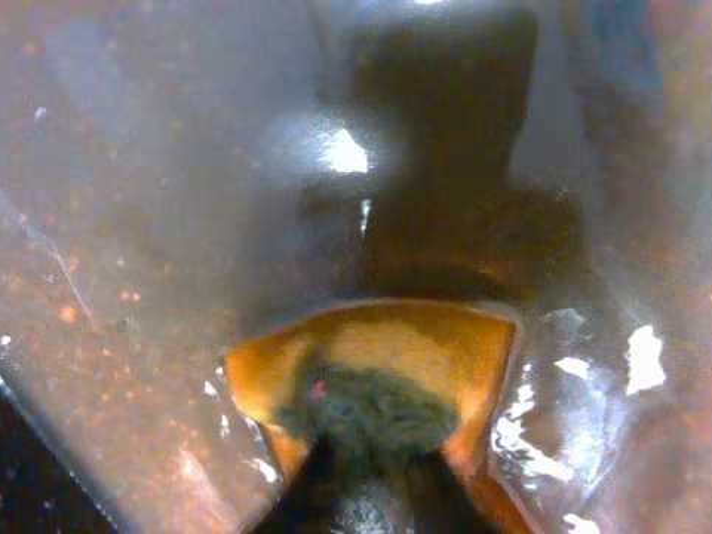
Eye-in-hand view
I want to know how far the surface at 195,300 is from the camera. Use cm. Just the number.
9.8
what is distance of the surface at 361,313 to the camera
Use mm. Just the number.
87
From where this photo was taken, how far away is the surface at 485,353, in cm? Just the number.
8.4
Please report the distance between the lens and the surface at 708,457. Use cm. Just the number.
9.6
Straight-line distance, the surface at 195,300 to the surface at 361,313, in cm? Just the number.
3.5
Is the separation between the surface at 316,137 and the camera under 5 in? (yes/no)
yes
